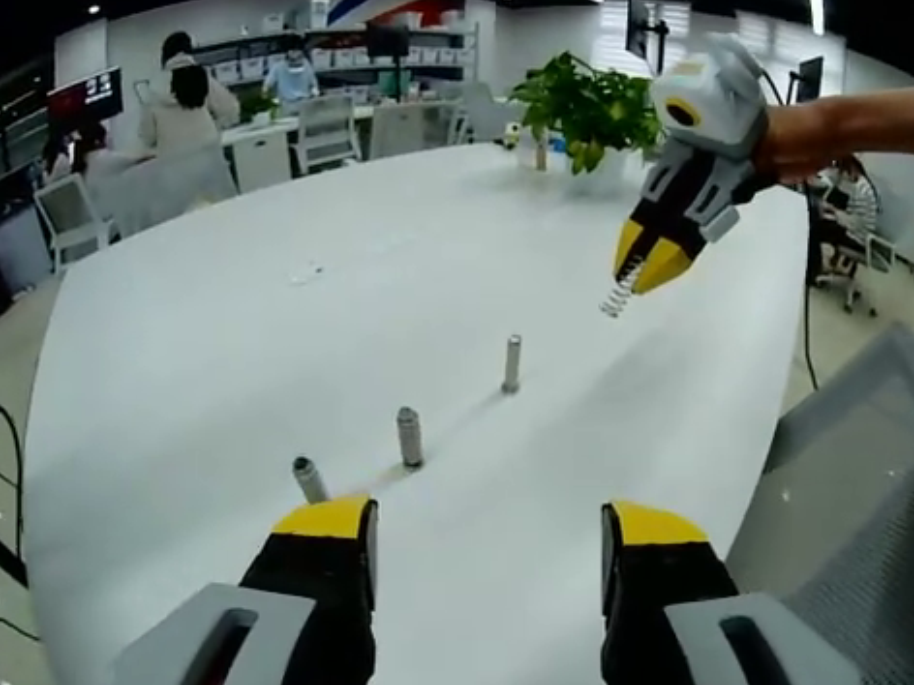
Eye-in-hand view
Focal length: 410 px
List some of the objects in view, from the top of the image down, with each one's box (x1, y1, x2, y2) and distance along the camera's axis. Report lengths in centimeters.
- black computer monitor: [366, 23, 411, 58]; 338.4 cm
- green potted plant: [511, 52, 660, 174]; 77.0 cm
- black computer monitor: [794, 56, 823, 103]; 178.5 cm
- white office chair: [461, 81, 525, 141]; 181.3 cm
- green potted plant: [238, 85, 277, 124]; 271.1 cm
- white office chair: [296, 95, 360, 174]; 268.4 cm
- white office chair: [232, 128, 292, 194]; 238.1 cm
- silver metal cylinder: [397, 406, 424, 470]; 26.8 cm
- silver metal cylinder: [292, 457, 329, 503]; 21.9 cm

